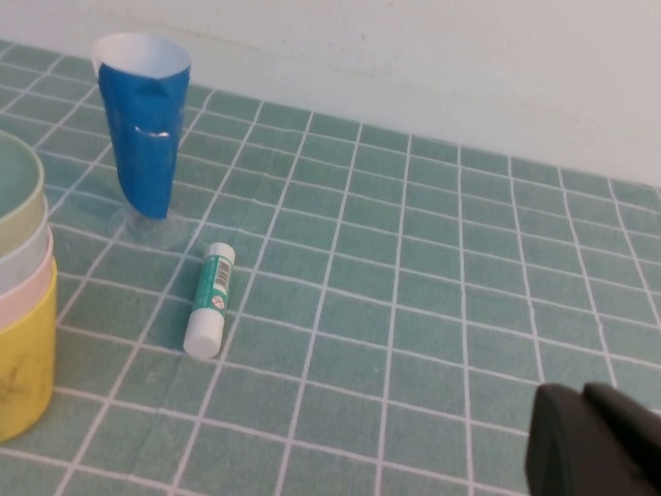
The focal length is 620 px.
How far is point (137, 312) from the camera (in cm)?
38.2
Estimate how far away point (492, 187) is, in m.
0.572
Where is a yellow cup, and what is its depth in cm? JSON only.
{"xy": [28, 340], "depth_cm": 26.4}
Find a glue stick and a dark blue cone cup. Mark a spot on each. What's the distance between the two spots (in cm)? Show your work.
Glue stick: at (202, 340), depth: about 35.4 cm
Dark blue cone cup: at (143, 69), depth: about 37.5 cm
Difference in the image plane: about 16.4 cm
Depth difference = 37.5 - 35.4 = 2.1 cm
Total distance = sqrt(difference in the image plane^2 + depth difference^2) = sqrt(16.4^2 + 2.1^2) = 16.5 cm
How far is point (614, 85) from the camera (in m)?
0.568
